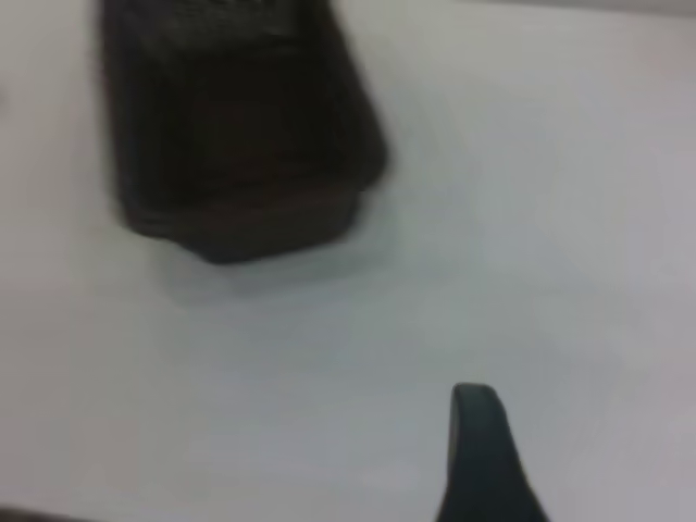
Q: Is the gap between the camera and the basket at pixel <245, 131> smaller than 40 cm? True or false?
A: False.
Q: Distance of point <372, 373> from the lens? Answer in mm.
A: About 479 mm.
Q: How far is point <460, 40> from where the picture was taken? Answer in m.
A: About 0.673 m.
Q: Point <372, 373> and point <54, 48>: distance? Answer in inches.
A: About 18.8 in.
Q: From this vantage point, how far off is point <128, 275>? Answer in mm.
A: About 530 mm.
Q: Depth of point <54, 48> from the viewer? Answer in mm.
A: About 678 mm.
